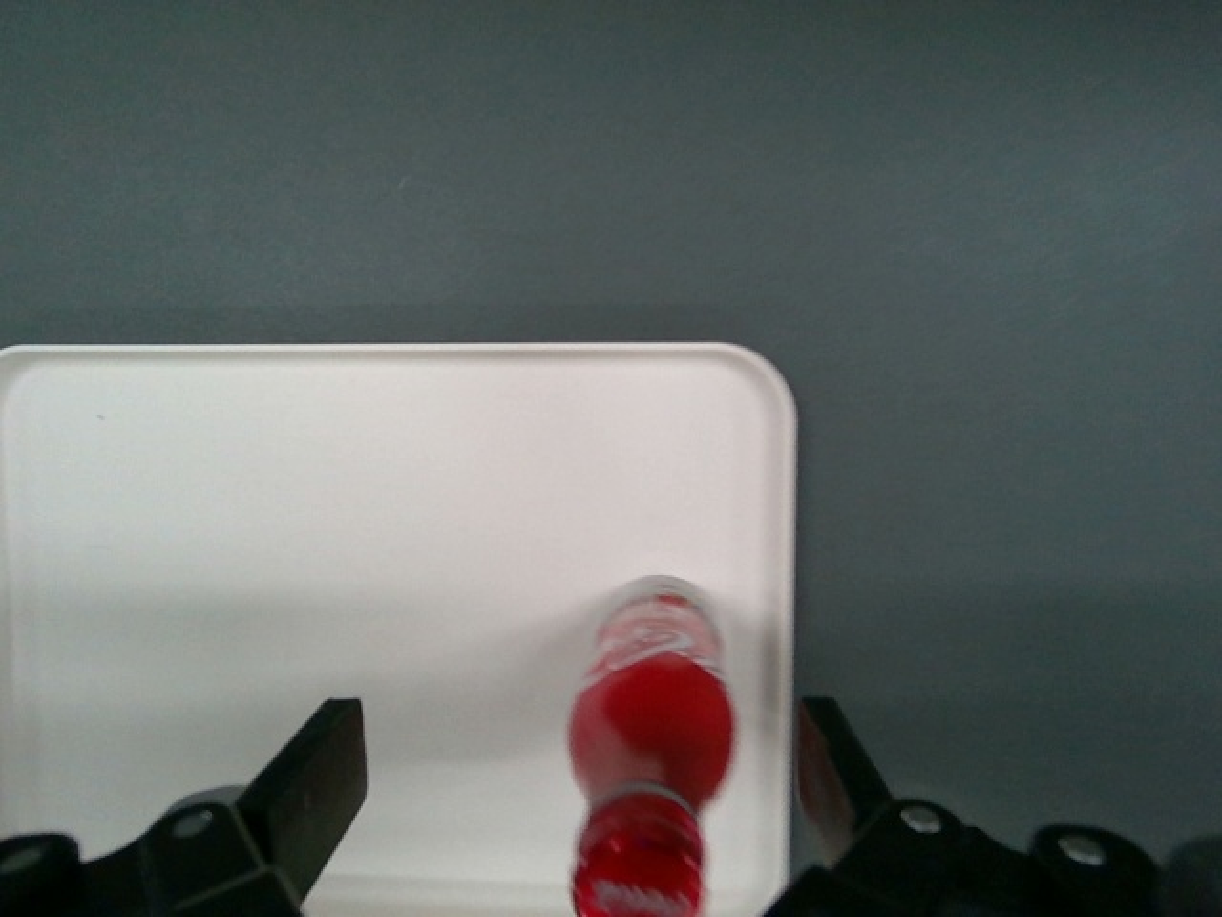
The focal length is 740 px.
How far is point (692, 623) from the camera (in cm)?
27.9
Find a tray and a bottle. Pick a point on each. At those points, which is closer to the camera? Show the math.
Tray: at (252, 533), depth ≈ 34.4 cm
Bottle: at (652, 725), depth ≈ 20.1 cm
Compare the depths: 20.1 < 34.4
Closer to the camera: bottle
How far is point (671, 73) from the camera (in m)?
0.322
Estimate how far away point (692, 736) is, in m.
0.200
